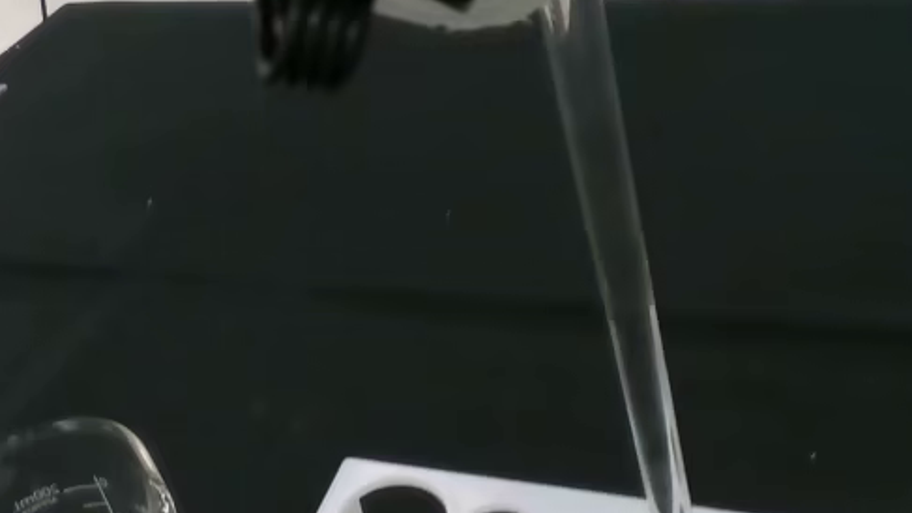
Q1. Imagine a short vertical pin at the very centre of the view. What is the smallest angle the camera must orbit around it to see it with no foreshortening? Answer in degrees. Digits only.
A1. 35

